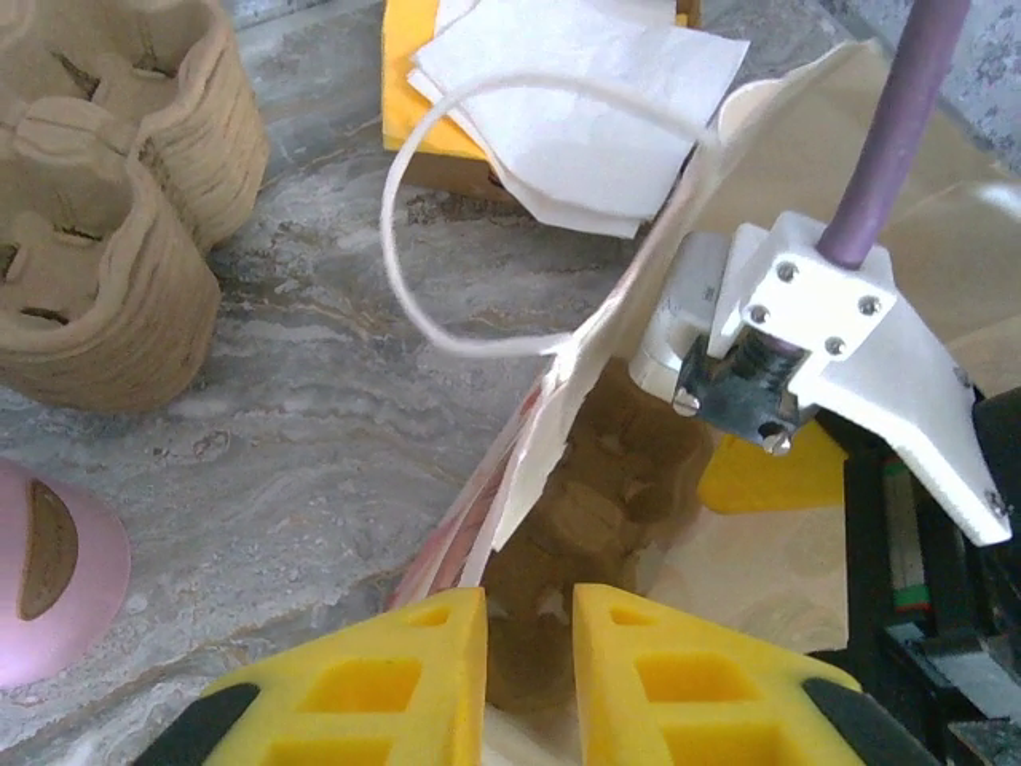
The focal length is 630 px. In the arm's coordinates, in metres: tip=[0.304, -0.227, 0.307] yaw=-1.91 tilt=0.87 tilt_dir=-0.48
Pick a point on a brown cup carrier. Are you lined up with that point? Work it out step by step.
Brown cup carrier: pixel (136, 147)
Spot straight below the gripper: (442, 645)
Gap right in the image ≈ -0.157 m
Gap up in the image ≈ 0.209 m
Image right, in the arm's axes = (cos(yaw), sin(yaw)) = (cos(-1.91), sin(-1.91)) = (-0.333, -0.943)
Image up, in the arm's axes = (-sin(yaw), cos(yaw)) = (0.943, -0.333)
Move = gap right × image right + gap up × image up = -0.157 × (-0.333, -0.943) + 0.209 × (0.943, -0.333) = (0.249, 0.078) m
Goal = tip + move = (0.304, -0.227) + (0.249, 0.078) = (0.553, -0.149) m
Distance to move = √(0.249² + 0.078²) = 0.261 m
Lined up (within 0.02 m)? 0.261 ≥ 0.02, so no
